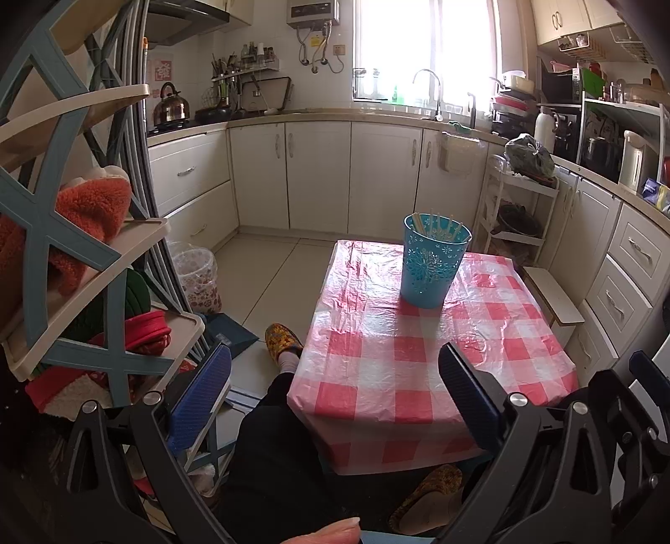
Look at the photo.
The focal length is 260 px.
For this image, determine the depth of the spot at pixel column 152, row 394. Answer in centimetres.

6.5 centimetres

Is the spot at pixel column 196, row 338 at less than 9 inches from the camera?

no

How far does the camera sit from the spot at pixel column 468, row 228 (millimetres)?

1339 millimetres

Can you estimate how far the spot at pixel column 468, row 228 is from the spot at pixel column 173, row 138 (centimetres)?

161.9 centimetres

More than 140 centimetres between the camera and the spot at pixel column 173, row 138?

no

